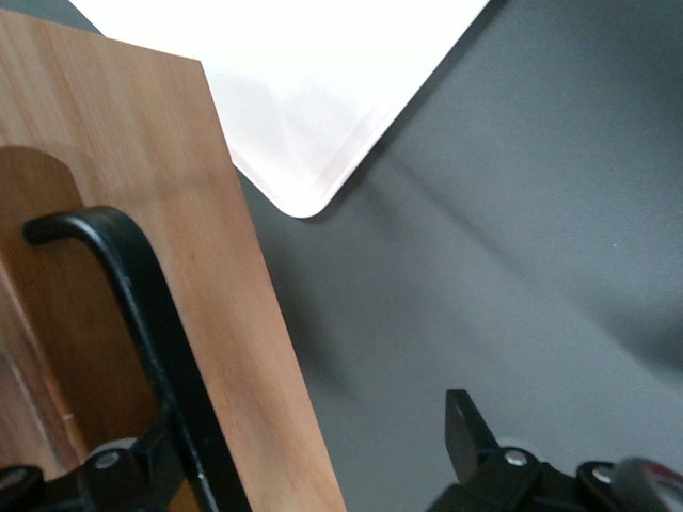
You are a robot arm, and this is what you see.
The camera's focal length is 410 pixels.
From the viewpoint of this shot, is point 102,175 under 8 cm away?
No.
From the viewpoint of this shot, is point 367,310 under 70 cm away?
Yes.
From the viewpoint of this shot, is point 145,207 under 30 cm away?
Yes.
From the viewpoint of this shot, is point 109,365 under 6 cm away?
No.
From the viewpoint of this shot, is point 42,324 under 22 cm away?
Yes.
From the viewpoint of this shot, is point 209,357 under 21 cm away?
Yes.
